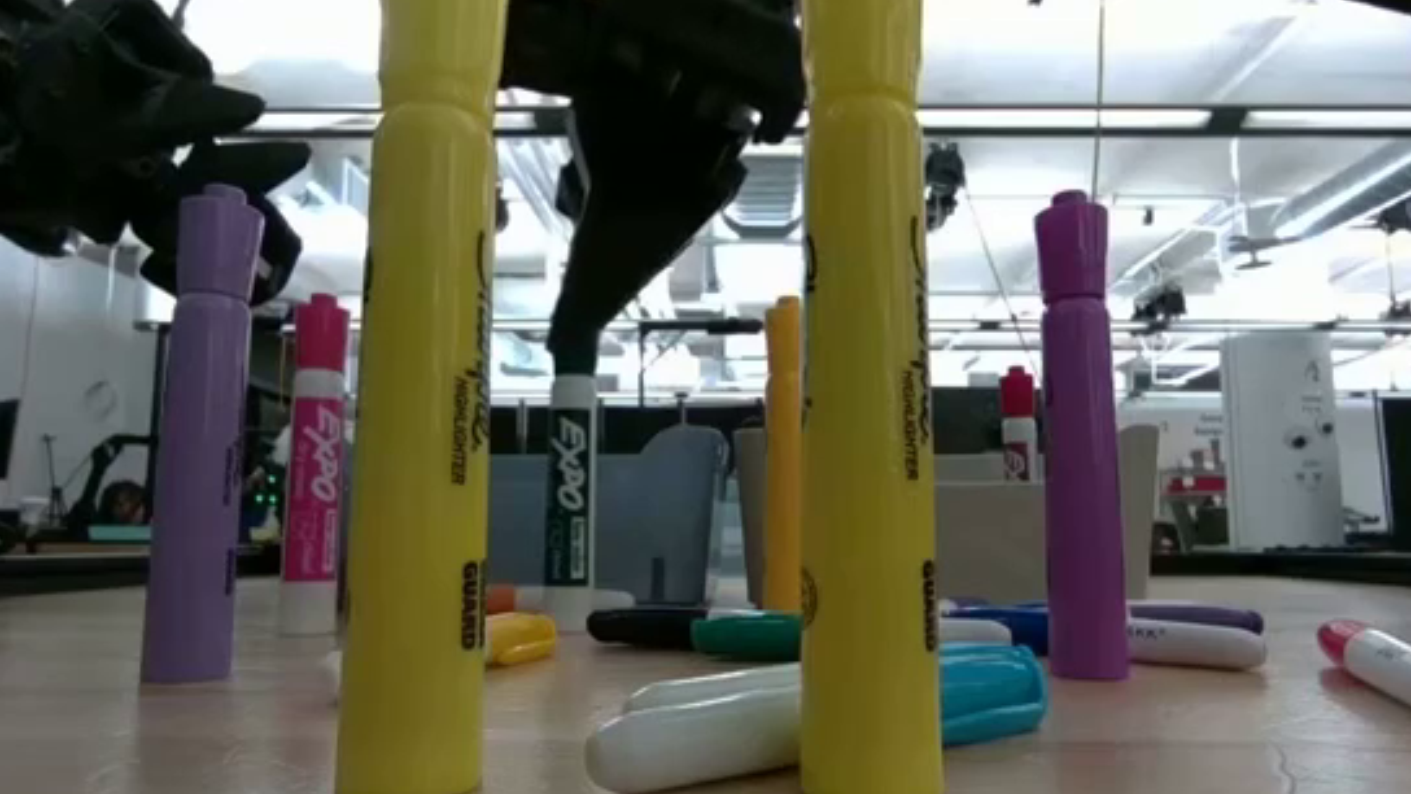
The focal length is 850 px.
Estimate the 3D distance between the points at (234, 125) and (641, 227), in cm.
16.7
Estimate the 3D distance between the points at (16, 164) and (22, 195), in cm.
2.0
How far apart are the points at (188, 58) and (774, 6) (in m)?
0.28
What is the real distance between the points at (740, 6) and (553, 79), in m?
0.12
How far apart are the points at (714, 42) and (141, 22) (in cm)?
30.3
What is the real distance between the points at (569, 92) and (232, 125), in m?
0.13
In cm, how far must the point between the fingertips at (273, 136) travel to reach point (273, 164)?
1.4
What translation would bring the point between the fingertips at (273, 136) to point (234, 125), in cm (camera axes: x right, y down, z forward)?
-0.8, 0.1, -1.3
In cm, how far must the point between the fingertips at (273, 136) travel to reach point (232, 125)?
1.6
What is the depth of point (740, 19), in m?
0.24
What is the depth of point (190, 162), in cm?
37.5
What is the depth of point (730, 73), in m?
0.24
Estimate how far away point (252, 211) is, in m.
0.43
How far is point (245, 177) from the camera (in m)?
0.35
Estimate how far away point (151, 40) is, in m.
0.38
